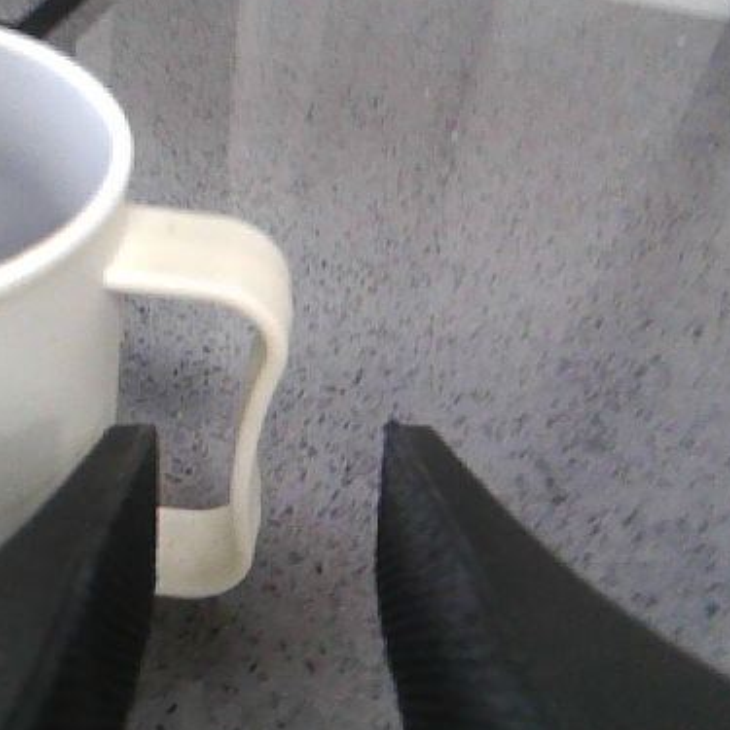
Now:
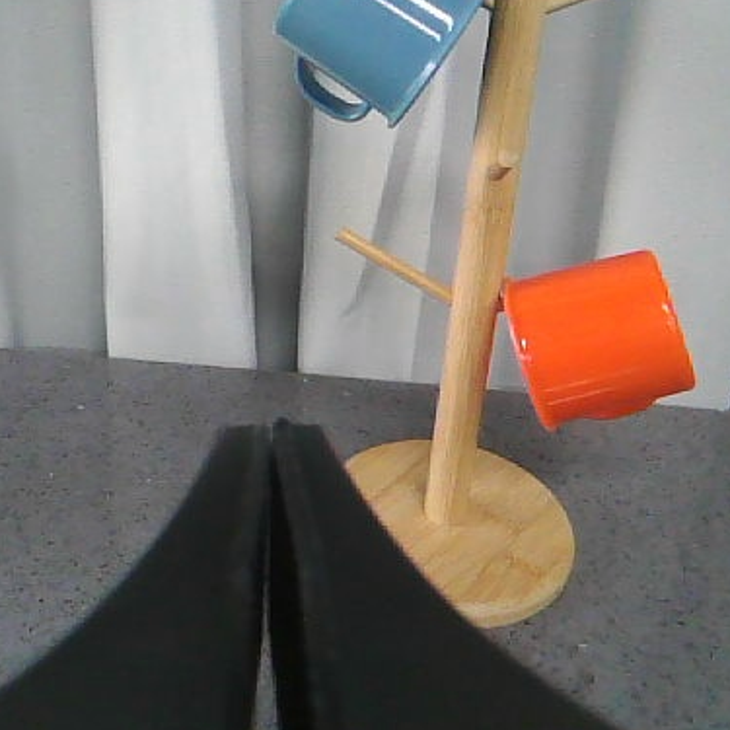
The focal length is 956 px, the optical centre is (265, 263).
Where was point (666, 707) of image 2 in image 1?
out of view
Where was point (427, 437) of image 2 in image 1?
out of view
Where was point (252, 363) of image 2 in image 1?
[727, 11]
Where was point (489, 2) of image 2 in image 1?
out of view
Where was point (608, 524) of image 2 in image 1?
out of view
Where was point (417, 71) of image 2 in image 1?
out of view
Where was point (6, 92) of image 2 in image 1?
out of view
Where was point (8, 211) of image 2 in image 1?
out of view
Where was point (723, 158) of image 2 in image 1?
out of view
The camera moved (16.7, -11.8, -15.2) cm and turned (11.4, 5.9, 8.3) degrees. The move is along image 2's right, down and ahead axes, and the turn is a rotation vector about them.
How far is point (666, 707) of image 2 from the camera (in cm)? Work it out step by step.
Match in image 1: out of view, so can't triangulate
Estimated depth ≈ 41.3 cm
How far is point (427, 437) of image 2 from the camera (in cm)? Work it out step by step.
Match in image 1: out of view, so can't triangulate
Estimated depth ≈ 58.3 cm
